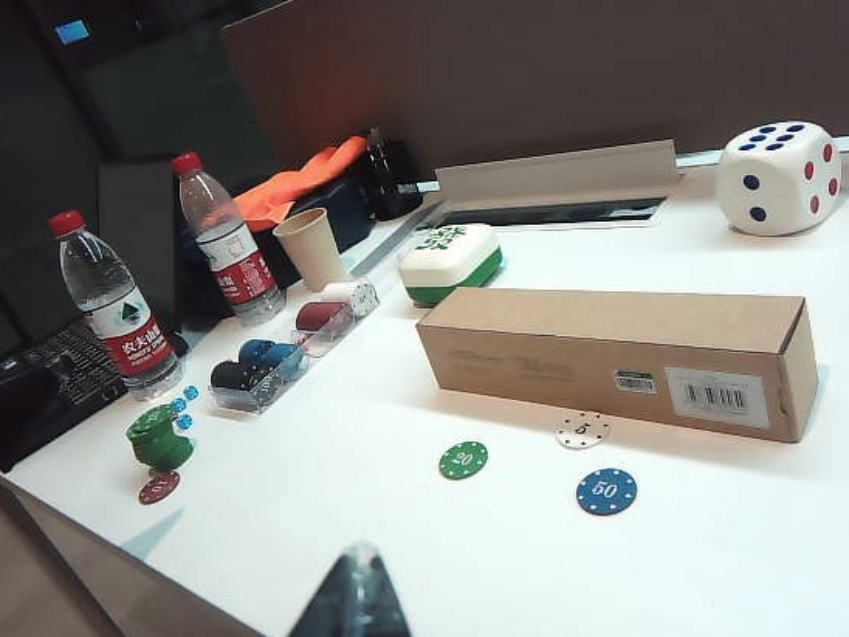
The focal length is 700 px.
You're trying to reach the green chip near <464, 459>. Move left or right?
right
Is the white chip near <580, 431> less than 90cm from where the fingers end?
yes
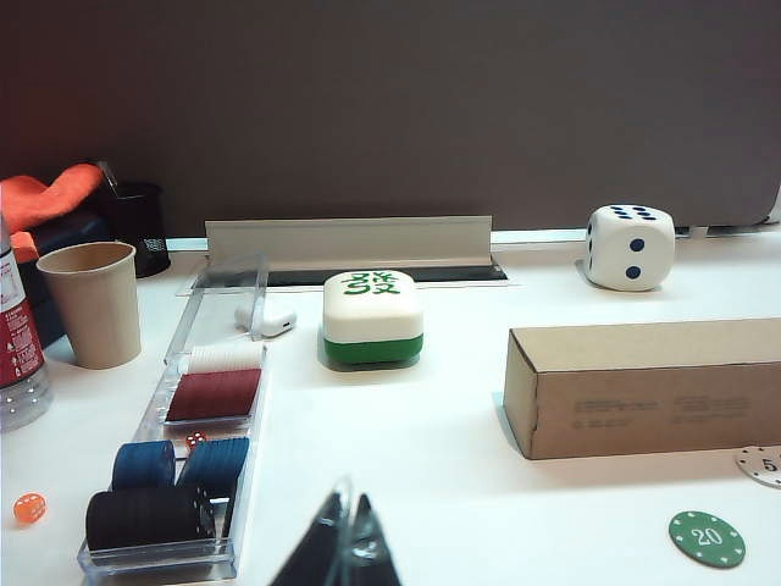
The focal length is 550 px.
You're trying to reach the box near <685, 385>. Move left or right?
right
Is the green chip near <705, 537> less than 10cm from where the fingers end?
no
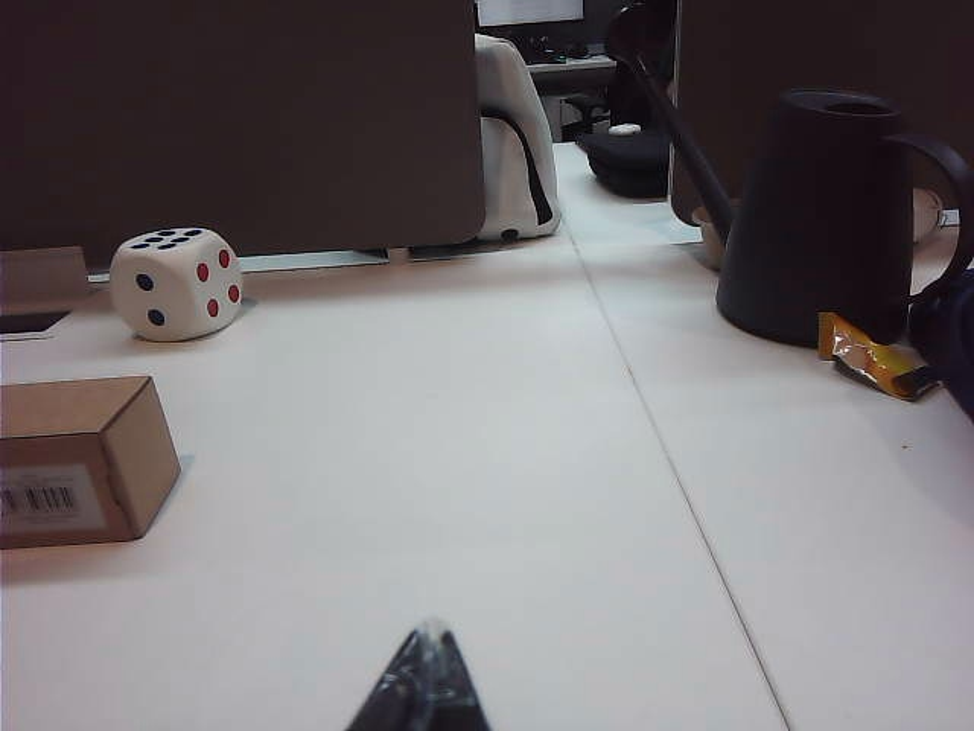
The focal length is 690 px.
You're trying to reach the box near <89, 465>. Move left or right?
left
